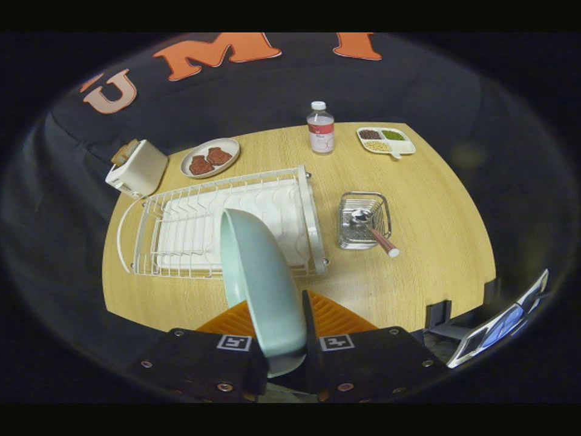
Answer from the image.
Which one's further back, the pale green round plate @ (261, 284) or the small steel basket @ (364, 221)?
the small steel basket
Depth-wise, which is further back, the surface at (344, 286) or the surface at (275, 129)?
the surface at (275, 129)
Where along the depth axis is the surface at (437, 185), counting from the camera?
40.3 centimetres
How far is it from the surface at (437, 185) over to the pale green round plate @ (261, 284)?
52.1 centimetres
